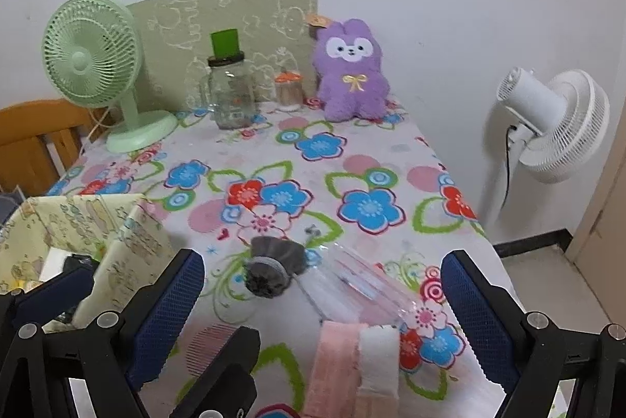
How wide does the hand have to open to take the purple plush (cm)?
approx. 11.7 centimetres
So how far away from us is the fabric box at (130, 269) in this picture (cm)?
approx. 21.7 centimetres
